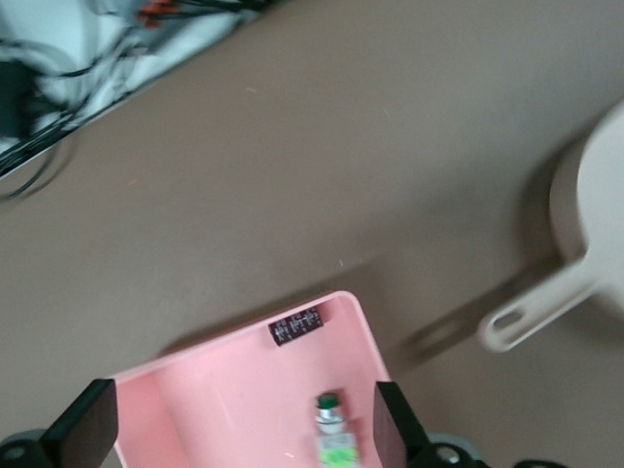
Is the gap between the fingertips and the handle located at [564, 290] smaller than 650 mm? Yes or no? Answer: Yes
